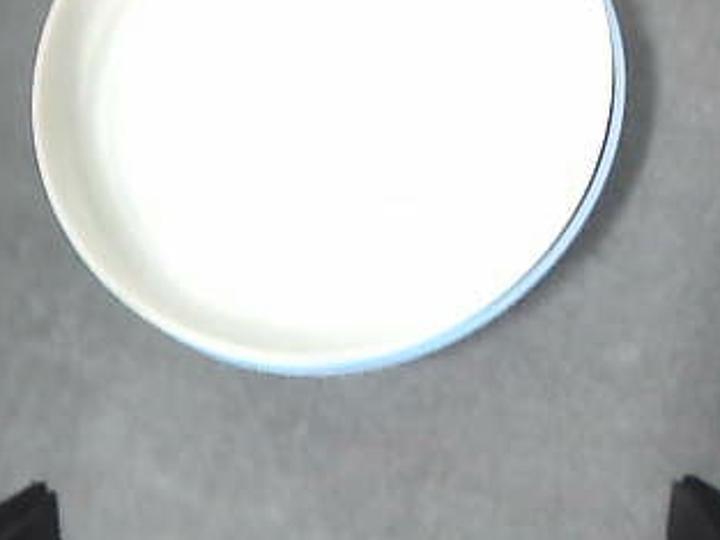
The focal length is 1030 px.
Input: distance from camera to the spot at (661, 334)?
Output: 13.4 in.
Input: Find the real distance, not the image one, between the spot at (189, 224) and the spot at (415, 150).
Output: 3.4 in.
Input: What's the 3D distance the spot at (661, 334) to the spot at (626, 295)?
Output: 0.7 in.
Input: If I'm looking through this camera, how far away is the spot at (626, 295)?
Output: 13.6 in.
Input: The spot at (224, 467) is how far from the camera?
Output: 14.0 in.
